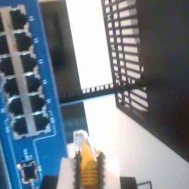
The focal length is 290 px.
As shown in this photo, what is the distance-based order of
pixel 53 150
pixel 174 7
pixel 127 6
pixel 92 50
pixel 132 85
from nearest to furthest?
pixel 53 150
pixel 174 7
pixel 127 6
pixel 132 85
pixel 92 50

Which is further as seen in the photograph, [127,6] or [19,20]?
[127,6]

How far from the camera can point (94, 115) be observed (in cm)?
396.1

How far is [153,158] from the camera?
15.771 feet

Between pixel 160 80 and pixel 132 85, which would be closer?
pixel 160 80

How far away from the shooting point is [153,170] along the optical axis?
491.0 cm

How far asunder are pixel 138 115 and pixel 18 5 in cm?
38.4

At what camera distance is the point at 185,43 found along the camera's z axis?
1.074 ft

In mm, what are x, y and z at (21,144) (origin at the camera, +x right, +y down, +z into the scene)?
(-51, 35, 206)

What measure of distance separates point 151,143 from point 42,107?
4.645m

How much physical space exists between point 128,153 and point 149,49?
4.357 metres

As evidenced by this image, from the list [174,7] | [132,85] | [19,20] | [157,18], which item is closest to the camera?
[19,20]

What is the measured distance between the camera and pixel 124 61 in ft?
1.814

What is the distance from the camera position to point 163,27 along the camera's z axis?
0.370m

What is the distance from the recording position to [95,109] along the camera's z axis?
3.921 m

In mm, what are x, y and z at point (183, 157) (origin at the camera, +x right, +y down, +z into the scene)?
(115, 82, 383)

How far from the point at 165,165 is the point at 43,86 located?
504.1 centimetres

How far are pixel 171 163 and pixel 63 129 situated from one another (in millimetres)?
5063

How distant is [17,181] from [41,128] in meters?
0.042

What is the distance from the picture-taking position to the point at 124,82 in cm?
58.7

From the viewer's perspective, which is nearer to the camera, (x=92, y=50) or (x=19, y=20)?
(x=19, y=20)

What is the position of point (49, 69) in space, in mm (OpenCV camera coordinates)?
(-31, -17, 200)

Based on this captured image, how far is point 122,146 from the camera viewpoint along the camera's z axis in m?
4.560
